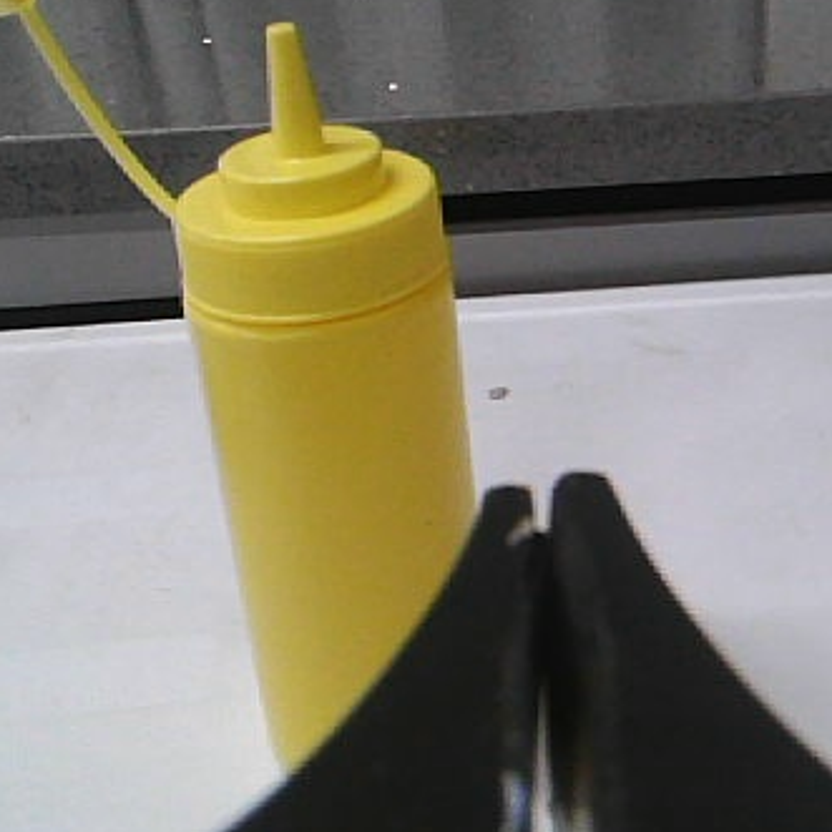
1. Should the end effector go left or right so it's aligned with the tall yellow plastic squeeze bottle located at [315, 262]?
left
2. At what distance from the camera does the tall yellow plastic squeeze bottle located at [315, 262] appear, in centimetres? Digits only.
26.8
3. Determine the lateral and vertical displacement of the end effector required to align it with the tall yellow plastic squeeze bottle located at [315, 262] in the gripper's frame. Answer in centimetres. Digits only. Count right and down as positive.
[-5.4, 2.9]
